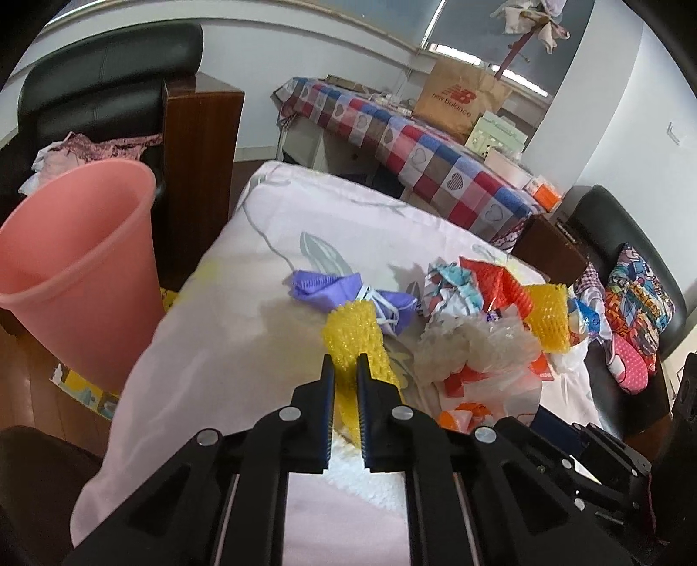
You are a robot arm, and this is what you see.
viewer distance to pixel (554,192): 704 mm
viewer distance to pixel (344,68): 1133 mm
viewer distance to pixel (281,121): 1214 mm
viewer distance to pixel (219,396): 139 mm
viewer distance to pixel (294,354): 178 mm
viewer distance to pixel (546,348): 229 mm
